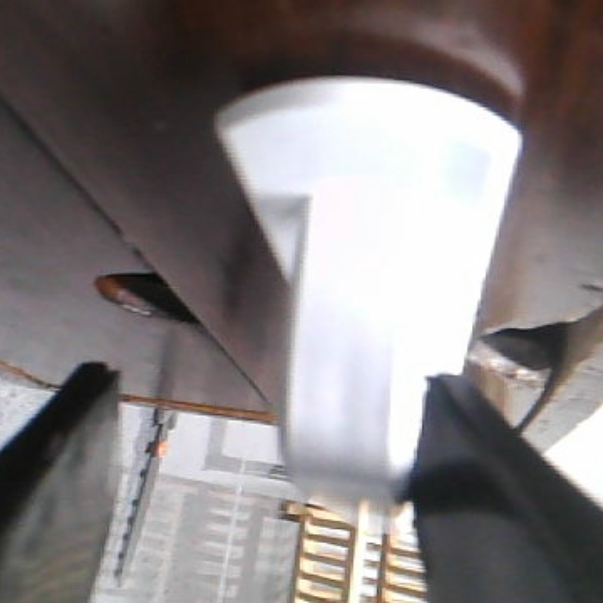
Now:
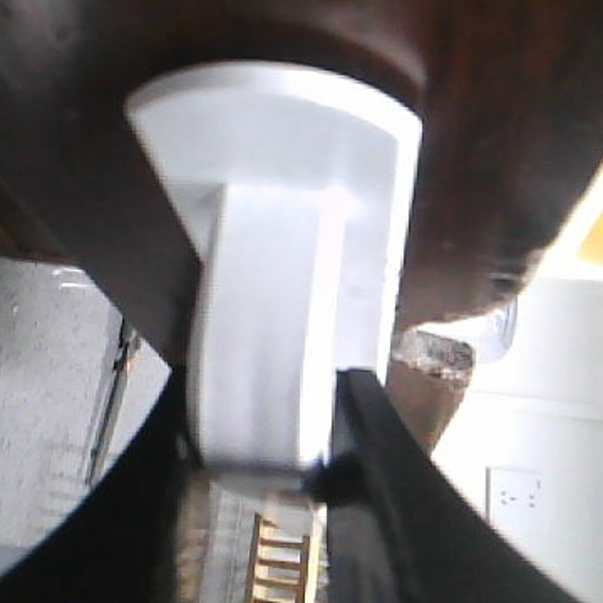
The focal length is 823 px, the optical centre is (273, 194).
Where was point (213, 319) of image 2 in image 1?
moved
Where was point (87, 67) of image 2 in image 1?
moved
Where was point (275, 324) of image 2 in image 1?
moved
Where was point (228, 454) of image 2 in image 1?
moved
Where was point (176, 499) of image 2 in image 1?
on the gripper
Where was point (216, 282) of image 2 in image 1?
moved
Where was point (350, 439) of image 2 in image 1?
on the gripper
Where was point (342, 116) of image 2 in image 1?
moved
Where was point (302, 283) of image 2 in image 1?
moved
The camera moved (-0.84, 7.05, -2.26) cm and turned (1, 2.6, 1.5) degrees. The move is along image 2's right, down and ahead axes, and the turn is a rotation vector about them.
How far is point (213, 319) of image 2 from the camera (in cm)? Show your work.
Match in image 1: it moved, so can't triangulate
Depth ≈ 9.4 cm
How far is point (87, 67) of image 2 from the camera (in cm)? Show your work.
Match in image 1: it moved, so can't triangulate
Depth ≈ 9.7 cm
